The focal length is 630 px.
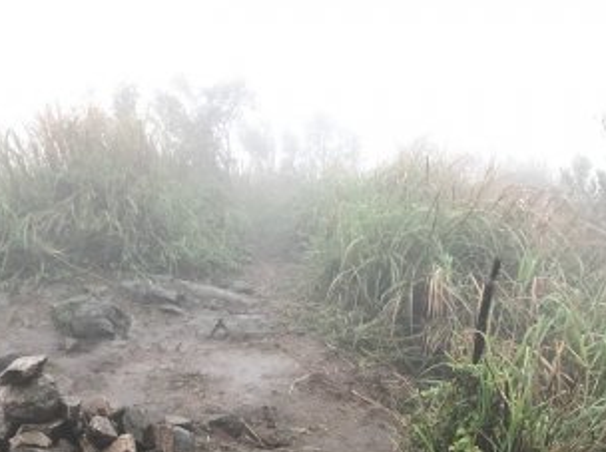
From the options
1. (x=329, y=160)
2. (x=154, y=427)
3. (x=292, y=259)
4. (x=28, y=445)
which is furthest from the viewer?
(x=329, y=160)

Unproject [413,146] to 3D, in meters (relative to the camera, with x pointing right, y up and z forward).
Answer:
(1.52, 1.08, 8.91)

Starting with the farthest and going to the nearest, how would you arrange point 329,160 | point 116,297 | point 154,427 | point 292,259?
point 329,160, point 292,259, point 116,297, point 154,427

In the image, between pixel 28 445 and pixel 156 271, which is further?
pixel 156 271

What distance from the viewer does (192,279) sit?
5.63 meters

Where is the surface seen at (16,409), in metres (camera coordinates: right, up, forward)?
(-1.09, -0.70, 2.32)

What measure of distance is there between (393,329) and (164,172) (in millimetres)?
3364

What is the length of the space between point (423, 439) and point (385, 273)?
231 cm

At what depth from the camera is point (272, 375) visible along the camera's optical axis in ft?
12.6

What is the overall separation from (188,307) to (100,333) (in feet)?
2.92

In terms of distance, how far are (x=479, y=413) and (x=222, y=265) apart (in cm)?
382

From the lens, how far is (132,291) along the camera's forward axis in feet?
16.0

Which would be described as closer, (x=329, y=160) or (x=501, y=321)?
(x=501, y=321)

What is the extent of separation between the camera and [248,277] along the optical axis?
19.5ft

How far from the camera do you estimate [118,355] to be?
395cm

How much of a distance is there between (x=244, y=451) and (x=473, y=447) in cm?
113

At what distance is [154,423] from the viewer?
8.84 ft

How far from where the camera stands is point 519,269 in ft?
14.4

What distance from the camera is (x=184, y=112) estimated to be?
30.6ft

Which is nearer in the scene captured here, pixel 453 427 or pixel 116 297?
pixel 453 427

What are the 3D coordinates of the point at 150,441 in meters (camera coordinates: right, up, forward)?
(-0.65, -0.91, 2.58)

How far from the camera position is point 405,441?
2.75 metres

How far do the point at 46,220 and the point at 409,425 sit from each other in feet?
12.2
